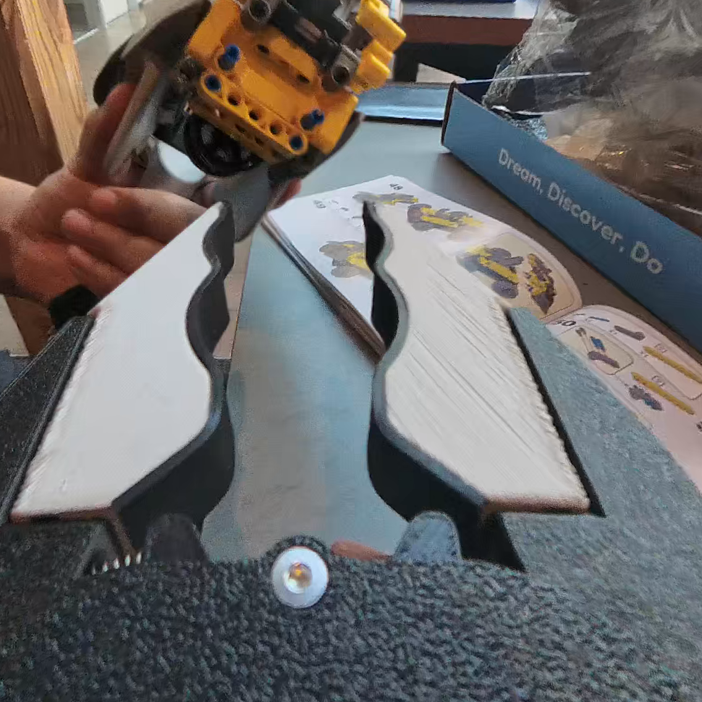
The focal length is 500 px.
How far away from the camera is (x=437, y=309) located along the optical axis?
3.82 inches

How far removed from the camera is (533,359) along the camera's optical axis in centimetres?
8.9

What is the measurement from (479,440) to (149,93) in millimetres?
165

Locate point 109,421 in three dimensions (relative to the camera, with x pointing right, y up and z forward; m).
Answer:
(-0.036, -0.009, 0.073)

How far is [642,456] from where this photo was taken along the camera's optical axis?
0.077 meters

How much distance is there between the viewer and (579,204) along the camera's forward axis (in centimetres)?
32.4

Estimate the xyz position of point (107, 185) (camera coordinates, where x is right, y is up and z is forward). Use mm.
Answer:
(-117, 80, 216)

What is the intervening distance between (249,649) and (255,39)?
0.156m

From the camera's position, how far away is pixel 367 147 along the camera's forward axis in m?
0.446

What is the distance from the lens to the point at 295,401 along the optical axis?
0.785ft

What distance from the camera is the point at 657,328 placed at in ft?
0.980

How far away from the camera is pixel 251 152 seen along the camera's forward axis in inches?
6.83

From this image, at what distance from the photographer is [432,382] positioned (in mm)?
84

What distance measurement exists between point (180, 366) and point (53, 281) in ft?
0.635

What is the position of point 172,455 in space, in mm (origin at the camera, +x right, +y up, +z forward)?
(-25, -13, 69)

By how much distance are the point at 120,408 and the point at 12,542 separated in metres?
0.021
